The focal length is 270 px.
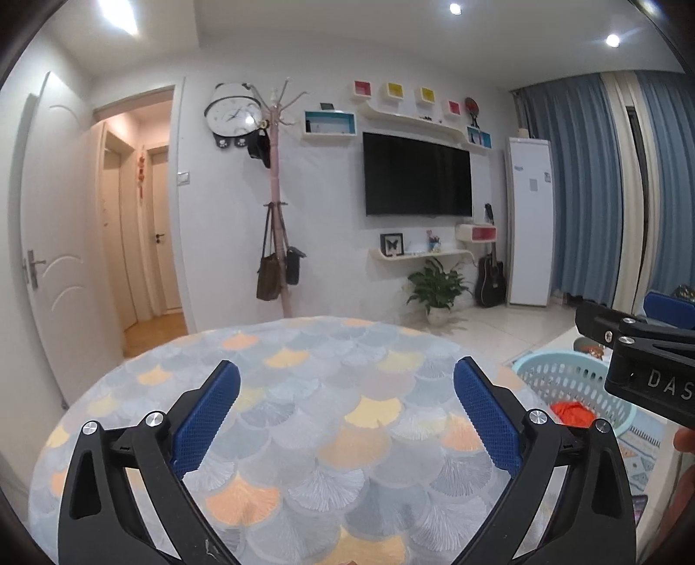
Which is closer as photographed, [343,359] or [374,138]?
[343,359]

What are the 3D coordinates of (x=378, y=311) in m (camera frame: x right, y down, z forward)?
(0.252, 0.183, 2.102)

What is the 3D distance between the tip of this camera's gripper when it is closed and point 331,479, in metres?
0.116

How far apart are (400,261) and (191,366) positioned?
1.896m

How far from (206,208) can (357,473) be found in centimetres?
173.9

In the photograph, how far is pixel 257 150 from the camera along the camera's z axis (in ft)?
4.428

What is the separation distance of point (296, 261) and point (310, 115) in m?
1.021

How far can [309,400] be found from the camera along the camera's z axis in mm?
261

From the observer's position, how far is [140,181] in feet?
7.211

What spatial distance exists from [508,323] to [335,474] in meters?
2.347

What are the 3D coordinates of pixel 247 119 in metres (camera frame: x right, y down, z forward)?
(-0.647, -1.100, 1.405)

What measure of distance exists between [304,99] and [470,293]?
7.327ft

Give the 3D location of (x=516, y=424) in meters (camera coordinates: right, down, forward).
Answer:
(0.051, 0.042, 0.061)

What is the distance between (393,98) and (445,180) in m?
0.805

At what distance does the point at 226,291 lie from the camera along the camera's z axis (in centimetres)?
166.6

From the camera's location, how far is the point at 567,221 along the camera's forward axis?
6.591 ft

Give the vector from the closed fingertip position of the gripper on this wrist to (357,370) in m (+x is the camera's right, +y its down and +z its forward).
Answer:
(0.012, 0.063, 0.180)

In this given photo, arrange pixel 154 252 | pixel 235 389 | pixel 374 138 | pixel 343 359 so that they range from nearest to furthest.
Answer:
pixel 235 389 → pixel 343 359 → pixel 374 138 → pixel 154 252

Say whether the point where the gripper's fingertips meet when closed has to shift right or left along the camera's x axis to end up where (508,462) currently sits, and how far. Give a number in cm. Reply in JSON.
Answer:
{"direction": "right", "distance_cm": 4.9}

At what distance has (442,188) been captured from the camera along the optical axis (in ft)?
6.574

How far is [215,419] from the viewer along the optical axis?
82 mm

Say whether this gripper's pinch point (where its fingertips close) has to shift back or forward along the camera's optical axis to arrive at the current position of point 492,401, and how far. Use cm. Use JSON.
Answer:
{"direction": "back", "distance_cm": 5.5}

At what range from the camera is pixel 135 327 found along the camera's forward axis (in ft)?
7.445

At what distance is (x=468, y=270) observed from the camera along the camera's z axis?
2.367 meters

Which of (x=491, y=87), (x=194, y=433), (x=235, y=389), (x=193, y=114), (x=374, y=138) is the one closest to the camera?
(x=194, y=433)

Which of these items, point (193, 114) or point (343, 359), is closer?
point (343, 359)
